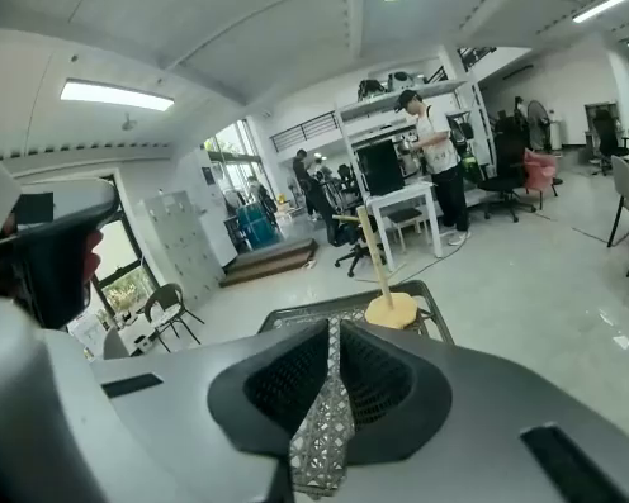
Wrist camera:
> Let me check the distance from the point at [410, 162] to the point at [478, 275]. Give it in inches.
about 55.5 in
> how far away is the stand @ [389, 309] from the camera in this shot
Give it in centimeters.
about 52.0 cm
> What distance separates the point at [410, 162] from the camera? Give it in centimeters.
about 186.7 cm
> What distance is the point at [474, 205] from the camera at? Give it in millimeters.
about 2233 mm
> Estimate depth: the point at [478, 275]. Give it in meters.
about 1.222 m
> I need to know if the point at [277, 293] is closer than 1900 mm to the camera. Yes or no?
no
